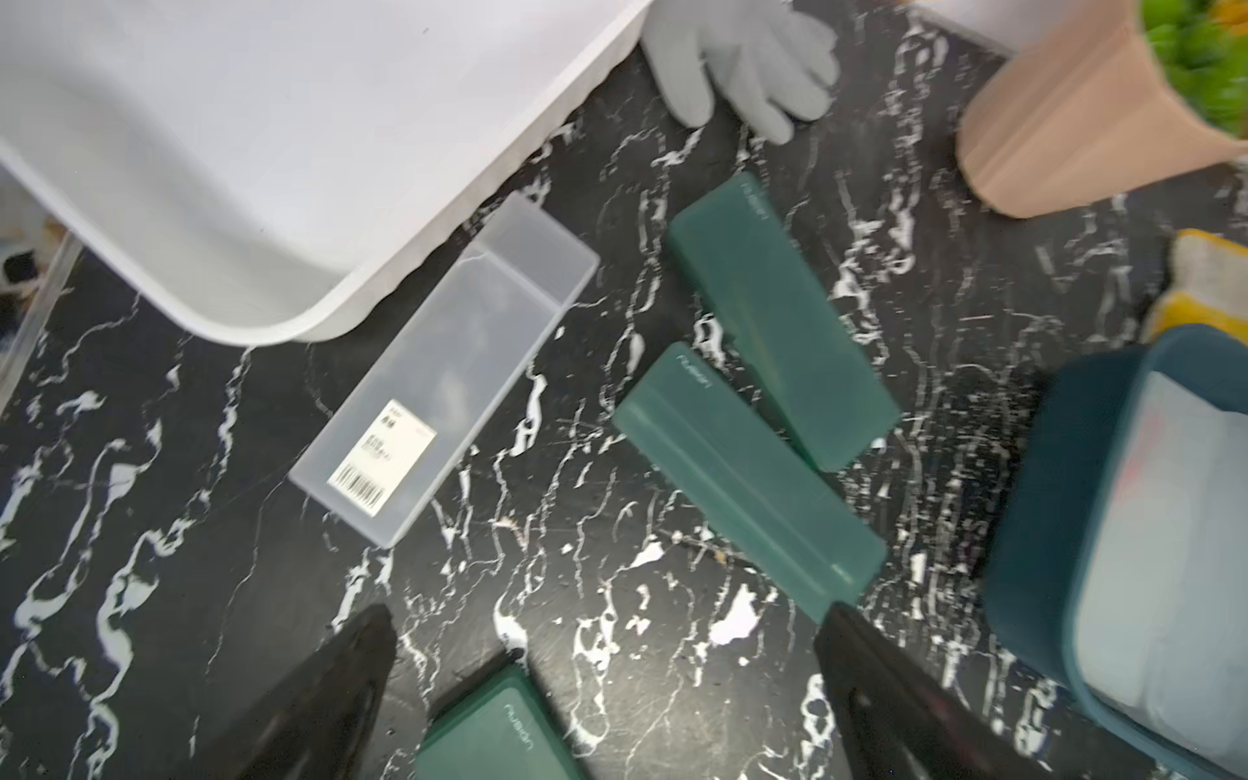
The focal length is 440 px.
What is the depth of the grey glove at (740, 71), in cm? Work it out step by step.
Physical span ≈ 14.5 cm
Opposite edges: (652, 71), (839, 71)
Span in pixels = 839 - 652 = 187 px
Depth = focal length · physical span / span in pixels = 440 · 14.5 / 187 = 34.1 cm
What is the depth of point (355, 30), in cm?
29.6
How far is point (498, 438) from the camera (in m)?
0.290
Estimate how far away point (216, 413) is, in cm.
26.6
